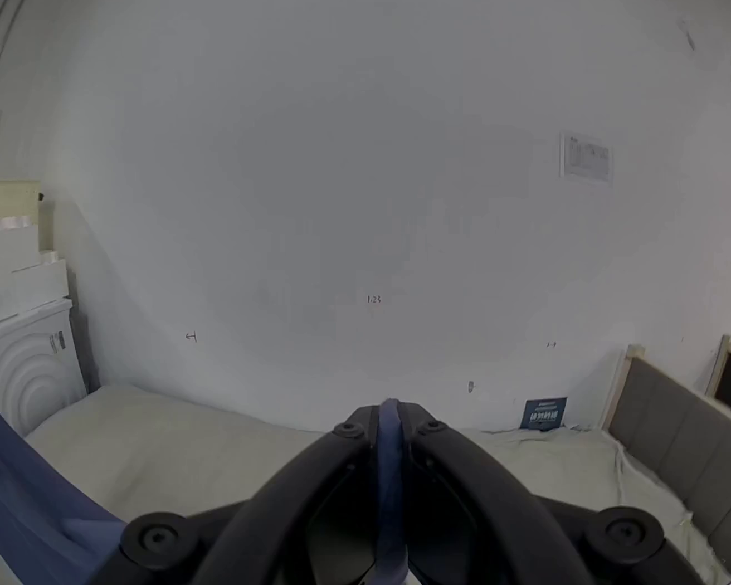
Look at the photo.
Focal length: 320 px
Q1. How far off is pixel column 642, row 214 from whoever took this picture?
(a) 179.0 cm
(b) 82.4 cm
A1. (b) 82.4 cm

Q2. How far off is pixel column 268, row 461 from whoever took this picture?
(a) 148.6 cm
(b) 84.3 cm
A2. (b) 84.3 cm

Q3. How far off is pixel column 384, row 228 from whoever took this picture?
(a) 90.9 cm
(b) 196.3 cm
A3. (a) 90.9 cm

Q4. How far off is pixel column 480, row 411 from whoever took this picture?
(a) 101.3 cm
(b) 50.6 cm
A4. (a) 101.3 cm

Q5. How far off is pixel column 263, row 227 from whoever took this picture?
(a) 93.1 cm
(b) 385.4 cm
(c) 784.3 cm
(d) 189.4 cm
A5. (a) 93.1 cm

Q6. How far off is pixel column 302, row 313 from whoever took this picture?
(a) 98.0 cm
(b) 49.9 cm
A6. (a) 98.0 cm

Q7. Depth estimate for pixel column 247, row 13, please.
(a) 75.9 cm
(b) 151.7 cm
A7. (a) 75.9 cm

